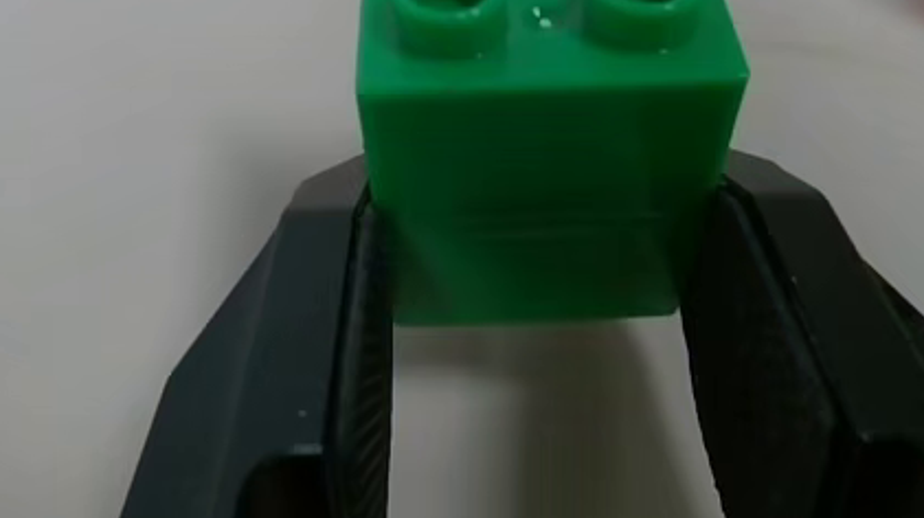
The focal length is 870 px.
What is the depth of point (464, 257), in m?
0.089
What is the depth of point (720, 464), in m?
0.080
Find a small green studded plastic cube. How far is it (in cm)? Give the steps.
Position in the image: (551, 86)
Endpoints: (358, 90), (746, 74)
Span in pixels = √((746 - 358)² + (90 - 74)²) = 388 px
Real span ≈ 3.3 cm
Distance = focal length · real span / span in pixels = 870 · 3.3 / 388 = 7.4 cm
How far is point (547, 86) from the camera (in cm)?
7.4
